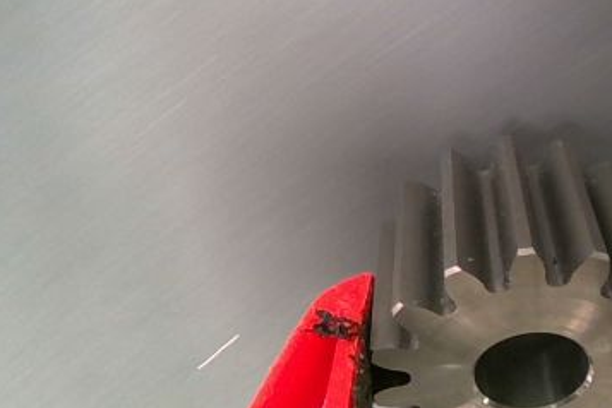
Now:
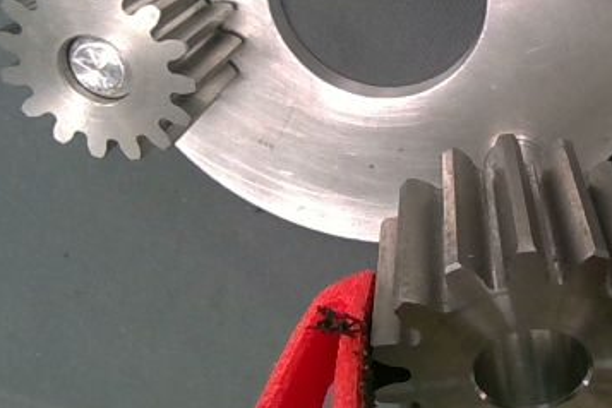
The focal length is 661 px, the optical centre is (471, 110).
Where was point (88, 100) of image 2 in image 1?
out of view
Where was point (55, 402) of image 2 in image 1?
out of view
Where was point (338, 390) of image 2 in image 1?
on the gripper
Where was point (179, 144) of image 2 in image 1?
out of view
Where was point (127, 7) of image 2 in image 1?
out of view
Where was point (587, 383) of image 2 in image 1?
on the gripper
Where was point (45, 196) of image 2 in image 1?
out of view
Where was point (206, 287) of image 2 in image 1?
out of view
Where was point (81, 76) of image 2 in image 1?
out of view
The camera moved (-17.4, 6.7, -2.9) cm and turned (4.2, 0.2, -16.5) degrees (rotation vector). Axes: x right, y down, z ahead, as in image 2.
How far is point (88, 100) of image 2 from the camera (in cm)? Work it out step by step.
Match in image 1: out of view, so can't triangulate
Estimated depth ≈ 13.3 cm
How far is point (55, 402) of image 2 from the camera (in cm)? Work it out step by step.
Match in image 1: out of view, so can't triangulate
Estimated depth ≈ 22.8 cm
